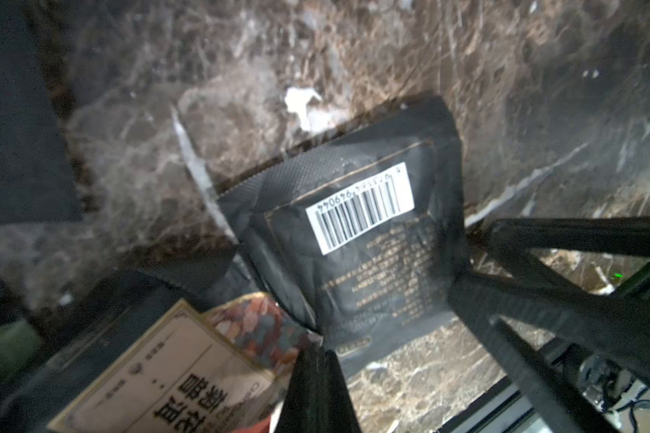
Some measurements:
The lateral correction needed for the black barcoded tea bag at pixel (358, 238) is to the right.
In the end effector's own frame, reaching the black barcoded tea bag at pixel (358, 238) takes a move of 1.1 cm to the right, 4.5 cm up and 0.7 cm forward.
